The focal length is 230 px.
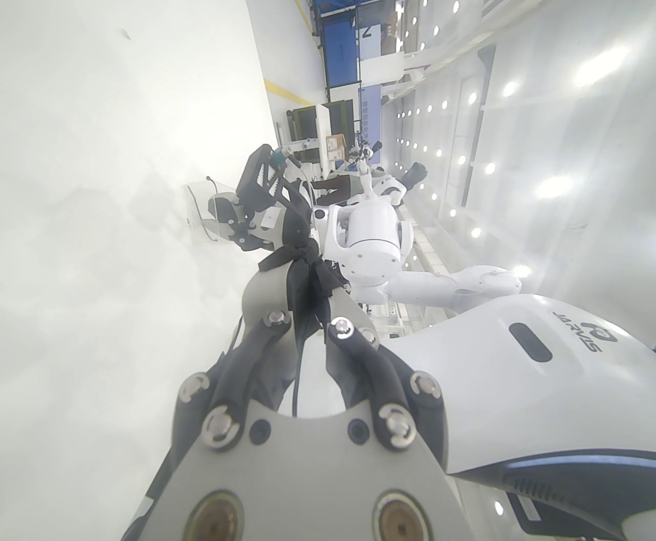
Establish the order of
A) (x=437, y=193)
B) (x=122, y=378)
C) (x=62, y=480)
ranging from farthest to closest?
(x=437, y=193)
(x=122, y=378)
(x=62, y=480)

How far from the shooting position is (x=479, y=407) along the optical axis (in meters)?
0.323

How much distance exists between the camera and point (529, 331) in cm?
34.3

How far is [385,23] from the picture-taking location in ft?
14.704

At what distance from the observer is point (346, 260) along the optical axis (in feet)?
1.032

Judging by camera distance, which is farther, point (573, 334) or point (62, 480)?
point (573, 334)

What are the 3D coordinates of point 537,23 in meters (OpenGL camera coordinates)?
(3.265, 3.603, -3.349)

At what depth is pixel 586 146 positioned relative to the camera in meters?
2.995

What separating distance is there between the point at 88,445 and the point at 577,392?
519 mm

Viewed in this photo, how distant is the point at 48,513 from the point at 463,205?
6.016 m

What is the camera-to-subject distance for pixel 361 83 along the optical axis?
15.814 ft

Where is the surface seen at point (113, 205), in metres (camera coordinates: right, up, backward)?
(-0.205, 0.064, -0.231)

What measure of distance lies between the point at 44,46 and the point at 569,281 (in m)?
5.011

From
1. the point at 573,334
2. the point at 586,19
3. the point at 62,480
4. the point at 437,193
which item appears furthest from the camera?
the point at 437,193

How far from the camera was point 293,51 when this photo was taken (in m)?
3.148

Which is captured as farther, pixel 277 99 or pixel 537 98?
pixel 537 98

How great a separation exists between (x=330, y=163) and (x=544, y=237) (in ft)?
12.222

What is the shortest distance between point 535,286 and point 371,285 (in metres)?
4.844

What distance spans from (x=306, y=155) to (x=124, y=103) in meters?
2.657

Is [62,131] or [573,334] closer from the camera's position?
[62,131]

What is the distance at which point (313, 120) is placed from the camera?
269.3cm

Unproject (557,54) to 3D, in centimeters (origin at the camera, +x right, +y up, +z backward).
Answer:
(336.2, 298.4, -317.1)

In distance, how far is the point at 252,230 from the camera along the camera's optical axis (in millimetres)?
315
